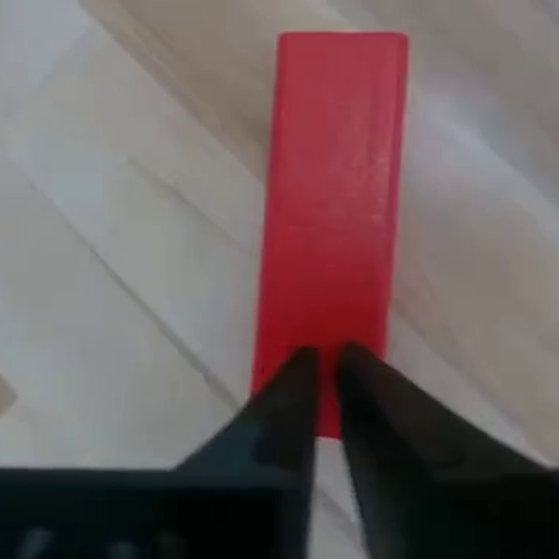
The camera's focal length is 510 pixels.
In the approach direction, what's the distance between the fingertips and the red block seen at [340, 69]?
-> 10 millimeters
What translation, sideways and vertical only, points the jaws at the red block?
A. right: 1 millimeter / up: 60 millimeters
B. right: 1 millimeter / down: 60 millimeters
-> A
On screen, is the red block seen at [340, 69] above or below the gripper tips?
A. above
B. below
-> A
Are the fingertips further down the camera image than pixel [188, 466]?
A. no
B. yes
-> A
